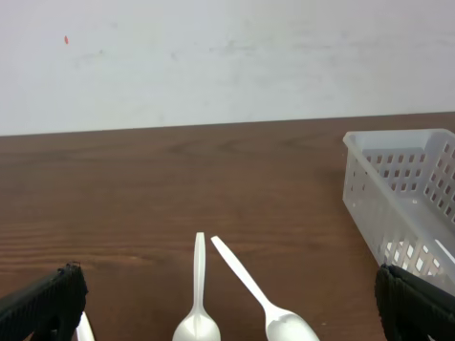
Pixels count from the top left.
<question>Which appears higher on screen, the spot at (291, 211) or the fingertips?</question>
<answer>the spot at (291, 211)</answer>
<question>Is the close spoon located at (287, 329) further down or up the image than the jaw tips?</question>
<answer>down</answer>
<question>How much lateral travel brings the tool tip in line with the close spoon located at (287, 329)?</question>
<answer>right 4.8 centimetres</answer>
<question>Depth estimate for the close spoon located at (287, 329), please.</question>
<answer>about 24.7 centimetres</answer>
